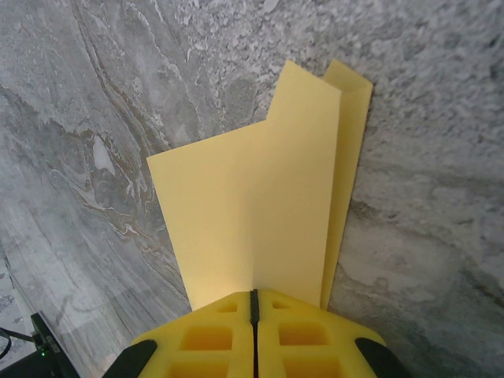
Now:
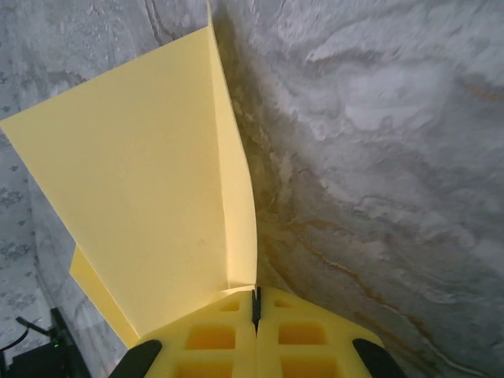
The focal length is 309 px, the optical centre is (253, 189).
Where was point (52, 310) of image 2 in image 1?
[32, 316]
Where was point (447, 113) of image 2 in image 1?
[451, 300]
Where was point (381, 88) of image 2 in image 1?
[375, 247]
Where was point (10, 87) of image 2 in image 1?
out of view
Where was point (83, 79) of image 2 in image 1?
[25, 102]
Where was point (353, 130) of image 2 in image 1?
[344, 276]
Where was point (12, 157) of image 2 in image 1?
out of view
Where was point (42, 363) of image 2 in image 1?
[30, 374]
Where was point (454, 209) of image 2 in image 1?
out of view
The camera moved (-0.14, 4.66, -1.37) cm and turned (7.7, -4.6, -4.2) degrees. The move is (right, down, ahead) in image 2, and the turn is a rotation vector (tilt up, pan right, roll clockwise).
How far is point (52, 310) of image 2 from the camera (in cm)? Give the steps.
Same point in image 1: (32, 316)
Lens distortion: small
Corrected for the turn = (32, 316) rotated by (-7.7, 4.6, 4.2) degrees = (45, 343)
Parallax in y = 343 − 310 = 33 px
Pixels from centre = 343 − 189 = 154 px
Depth = (focal length × move down − pixels from centre × move ahead) / parallax = (309 × 4.66 − 154 × (-1.37)) / 33 = (1439.94 − (-210.98)) / 33 = 1650.92 / 33 = 50.0 cm
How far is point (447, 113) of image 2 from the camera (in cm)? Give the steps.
Same point in image 1: (451, 300)
Lens distortion: small
Corrected for the turn = (451, 300) rotated by (-7.7, 4.6, 4.2) degrees = (491, 375)
Parallax in y = 375 − 113 = 262 px
Pixels from centre = 375 − 189 = 186 px
Depth = (focal length × move down − pixels from centre × move ahead) / parallax = (309 × 4.66 − 186 × (-1.37)) / 262 = (1439.94 − (-254.82)) / 262 = 1694.76 / 262 = 6.5 cm
